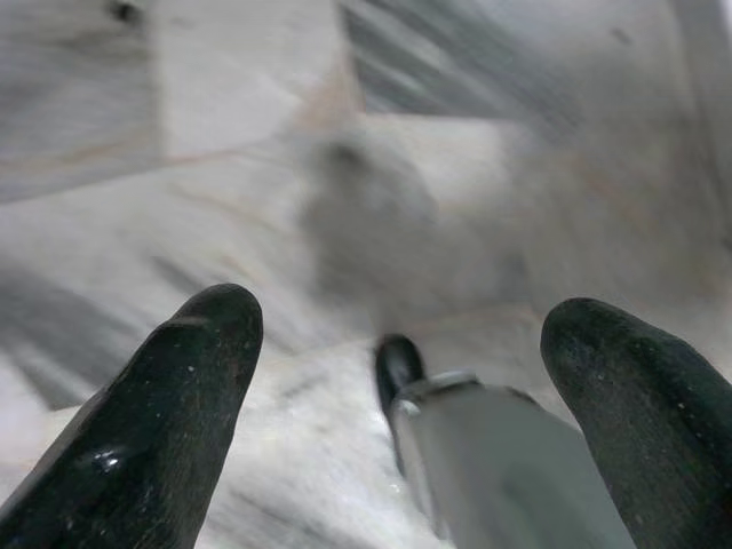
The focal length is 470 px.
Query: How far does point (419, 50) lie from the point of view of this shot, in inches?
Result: 26.9 inches
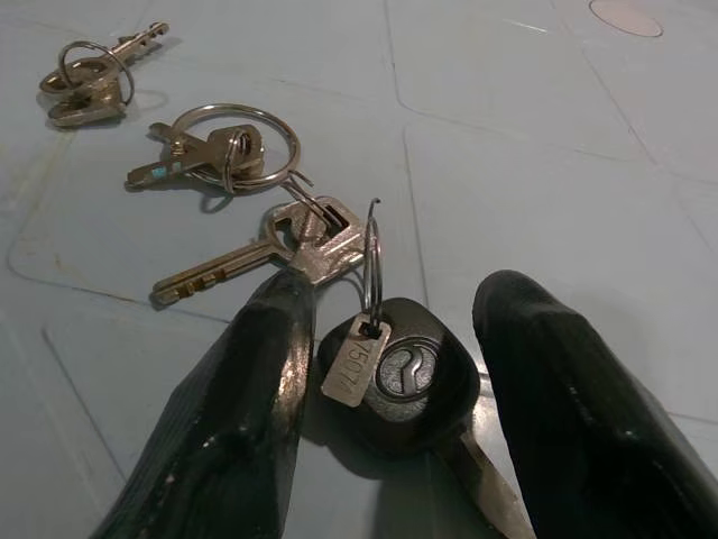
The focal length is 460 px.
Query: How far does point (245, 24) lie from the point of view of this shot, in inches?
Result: 7.6 inches
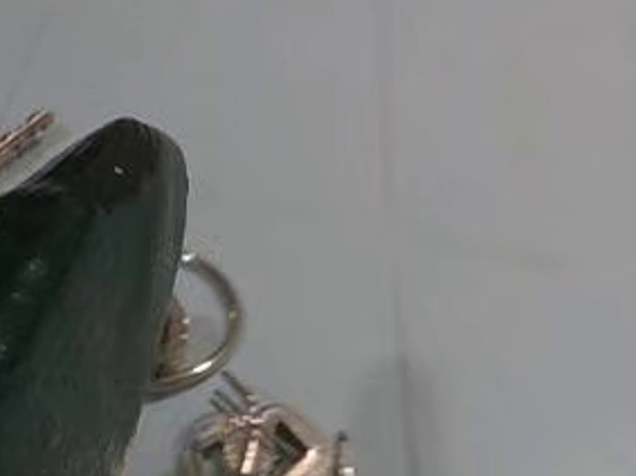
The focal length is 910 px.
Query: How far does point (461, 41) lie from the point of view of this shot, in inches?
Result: 13.0 inches
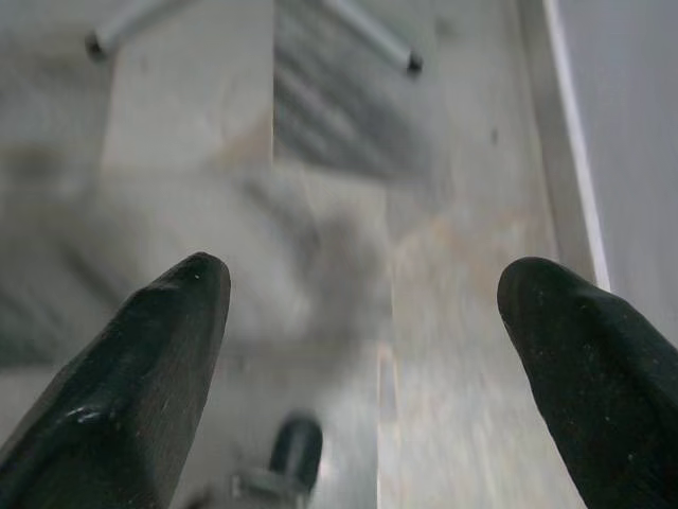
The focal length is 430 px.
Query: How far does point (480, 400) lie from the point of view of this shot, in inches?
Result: 25.6 inches
